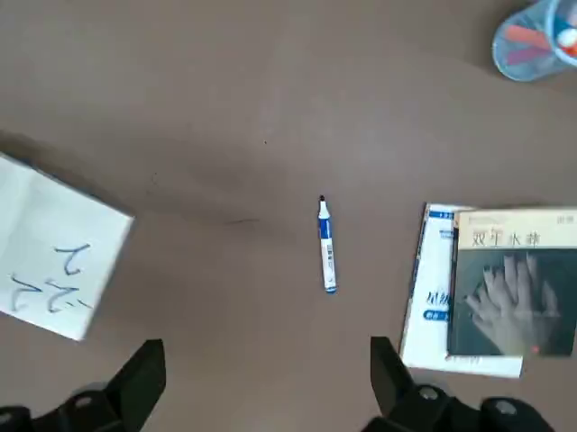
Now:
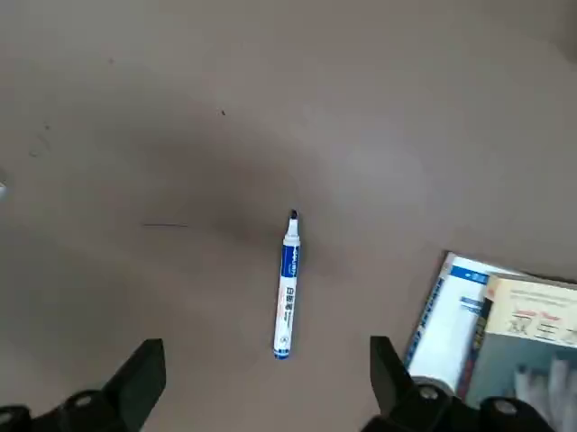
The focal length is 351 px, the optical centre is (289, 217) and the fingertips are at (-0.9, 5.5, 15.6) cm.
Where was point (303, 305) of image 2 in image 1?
[339, 254]
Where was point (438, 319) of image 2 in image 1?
[428, 247]
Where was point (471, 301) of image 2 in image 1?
[446, 231]
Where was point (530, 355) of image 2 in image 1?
[490, 258]
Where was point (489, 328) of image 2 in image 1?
[460, 246]
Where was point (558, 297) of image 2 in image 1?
[499, 218]
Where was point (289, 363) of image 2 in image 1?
[337, 295]
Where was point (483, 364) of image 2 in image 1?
[461, 271]
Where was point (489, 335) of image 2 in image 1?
[460, 250]
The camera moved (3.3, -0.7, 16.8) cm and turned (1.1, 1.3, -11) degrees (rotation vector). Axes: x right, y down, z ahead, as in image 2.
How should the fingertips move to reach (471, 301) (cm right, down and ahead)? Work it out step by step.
Same point in image 1: (446, 231)
Lens distortion: small
With the camera's turn undone = (446, 231) rotated by (-1.1, -1.3, 11) degrees = (431, 266)
Disparity in x = 431 - 471 = -40 px
Pixels from centre = 431 - 289 = 142 px
Depth = (focal length × move right - pixels from centre × move ahead) / disparity = (351 × 3.3 - 142 × 16.8) / (-40) = (1158.3 - 2385.6) / (-40) = -1227.3 / (-40) = 30.7 cm
Right of the camera = (x - centre x) × depth / focal length = (471 - 289) × 30.7 / 351 = 15.9 cm
Down from the camera = (y - centre y) × depth / focal length = (301 - 217) × 30.7 / 351 = 7.3 cm
Offset = (right, down, depth) - fingertips = (15.9, 7.3, 30.7) - (-0.9, 5.5, 15.6) = (16.8, 1.8, 15.1) cm
Between the fingers? no
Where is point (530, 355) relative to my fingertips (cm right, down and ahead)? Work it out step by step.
Same point in image 1: (490, 258)
Lens distortion: small
With the camera's turn undone = (490, 258) rotated by (-1.1, -1.3, 11) degrees = (468, 301)
Disparity in x = 468 - 530 = -62 px
Pixels from centre = 468 - 289 = 179 px
Depth = (focal length × move right - pixels from centre × move ahead) / disparity = (351 × 3.3 - 179 × 16.8) / (-62) = (1158.3 - 3007.2) / (-62) = -1848.9 / (-62) = 29.8 cm
Right of the camera ≈ 20.7 cm
Down from the camera ≈ 11.9 cm
Offset = (right, down, depth) - fingertips = (20.7, 11.9, 29.8) - (-0.9, 5.5, 15.6) = (21.6, 6.4, 14.2) cm
Between the fingers? no
